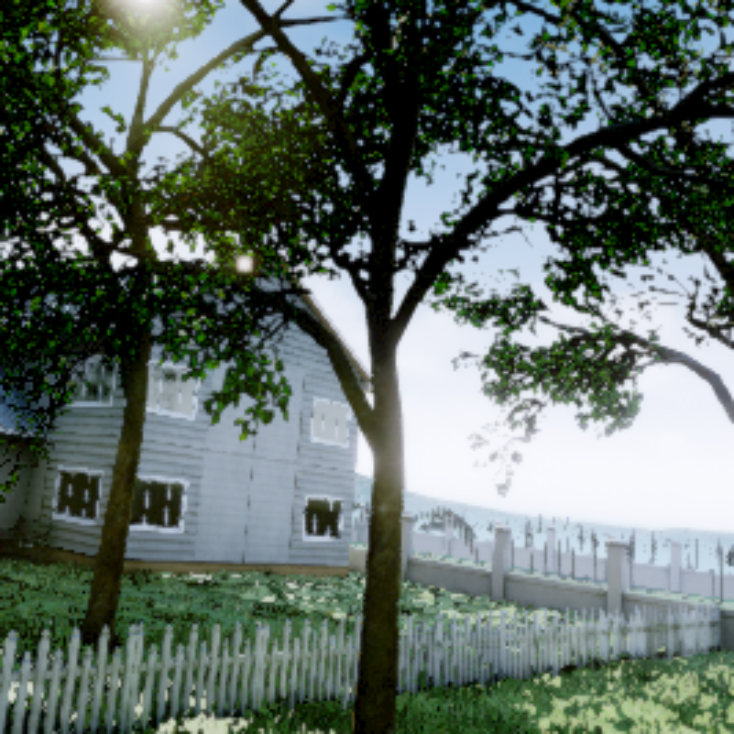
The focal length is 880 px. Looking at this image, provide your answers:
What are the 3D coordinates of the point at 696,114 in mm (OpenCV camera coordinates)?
(2373, -1929, 7081)

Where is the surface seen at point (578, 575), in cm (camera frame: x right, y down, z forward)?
(1128, 1167, 5484)

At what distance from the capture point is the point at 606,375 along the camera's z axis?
1863cm

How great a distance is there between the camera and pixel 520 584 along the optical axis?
2782cm

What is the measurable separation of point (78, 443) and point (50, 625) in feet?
30.7

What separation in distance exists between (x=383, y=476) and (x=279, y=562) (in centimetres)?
1824

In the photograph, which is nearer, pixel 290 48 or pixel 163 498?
pixel 290 48

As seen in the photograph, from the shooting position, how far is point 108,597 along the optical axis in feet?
41.7

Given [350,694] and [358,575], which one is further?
[358,575]

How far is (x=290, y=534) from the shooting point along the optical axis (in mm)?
27025

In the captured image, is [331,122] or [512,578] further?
[512,578]

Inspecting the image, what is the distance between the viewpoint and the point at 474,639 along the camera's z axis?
585 inches

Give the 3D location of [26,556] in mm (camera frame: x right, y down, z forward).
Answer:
(-9511, 5232, 23381)

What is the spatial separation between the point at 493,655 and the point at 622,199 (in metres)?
8.75

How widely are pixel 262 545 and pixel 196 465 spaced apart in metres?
3.64

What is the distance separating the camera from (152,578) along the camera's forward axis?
2154cm

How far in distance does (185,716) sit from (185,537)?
14.1 metres

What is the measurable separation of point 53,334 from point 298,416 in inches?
723

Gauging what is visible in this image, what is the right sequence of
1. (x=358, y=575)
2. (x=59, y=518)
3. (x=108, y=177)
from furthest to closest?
(x=358, y=575), (x=59, y=518), (x=108, y=177)

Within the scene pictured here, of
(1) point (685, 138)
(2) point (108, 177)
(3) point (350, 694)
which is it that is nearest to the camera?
(2) point (108, 177)

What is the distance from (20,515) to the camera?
23393mm

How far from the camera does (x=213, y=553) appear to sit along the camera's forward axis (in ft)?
79.8

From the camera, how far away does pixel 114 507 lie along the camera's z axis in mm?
12948
